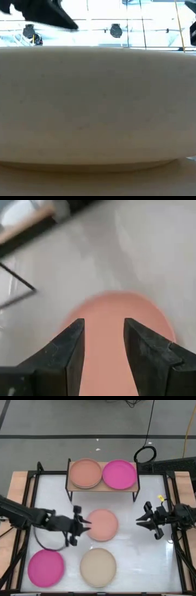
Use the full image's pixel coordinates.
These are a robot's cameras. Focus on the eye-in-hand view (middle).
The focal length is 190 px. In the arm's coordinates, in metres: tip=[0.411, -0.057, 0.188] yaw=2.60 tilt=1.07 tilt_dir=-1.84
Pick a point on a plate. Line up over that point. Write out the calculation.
Plate: at (103, 313)
Going straight down, the gripper lands at: (166, 390)
Error right in the picture: about -0.074 m
Error up in the picture: about 0.126 m
Picture right, in the arm's axes = (cos(yaw), sin(yaw)) = (cos(2.60), sin(2.60)) = (-0.857, 0.516)
Picture up, in the arm's axes = (-sin(yaw), cos(yaw)) = (-0.516, -0.857)
Move = error right * picture right + error up * picture up = -0.074 * (-0.857, 0.516) + 0.126 * (-0.516, -0.857) = (-0.002, -0.146) m
Target = tip + move = (0.411, -0.057) + (-0.002, -0.146) = (0.409, -0.203) m
Length of the move = sqrt((-0.002)^2 + (-0.146)^2) = 0.146 m
Lined up to begin with (within 0.02 m)? 0.146 >= 0.02, so no
